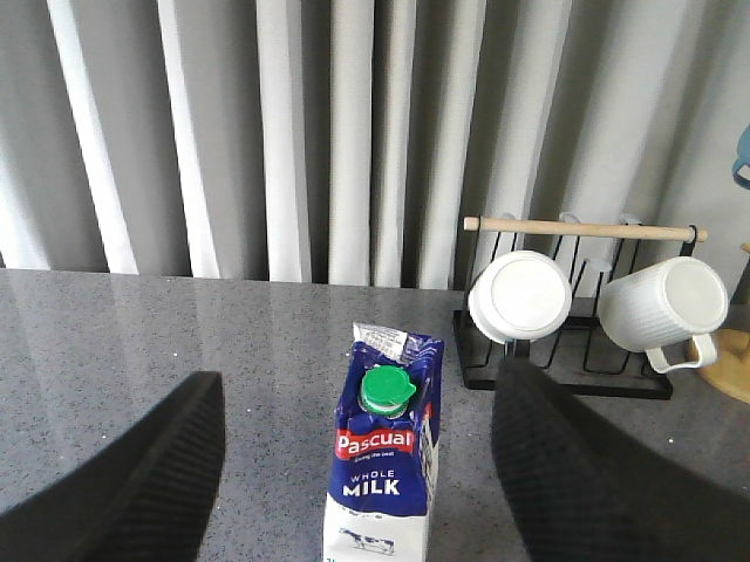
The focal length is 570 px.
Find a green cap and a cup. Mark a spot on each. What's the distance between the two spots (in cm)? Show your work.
Green cap: at (387, 391), depth ≈ 35.4 cm
Cup: at (519, 297), depth ≈ 55.3 cm
Offset in the image plane ≈ 13.8 cm
Depth offset = 55.3 − 35.4 = 19.9 cm
Total distance = √(offset in the image plane² + depth offset²) = √(13.8² + 19.9²) = 24.2 cm
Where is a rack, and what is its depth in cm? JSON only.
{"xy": [481, 354], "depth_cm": 67.7}
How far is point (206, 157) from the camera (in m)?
0.703
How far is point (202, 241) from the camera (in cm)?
76.8
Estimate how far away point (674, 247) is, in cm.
66.5
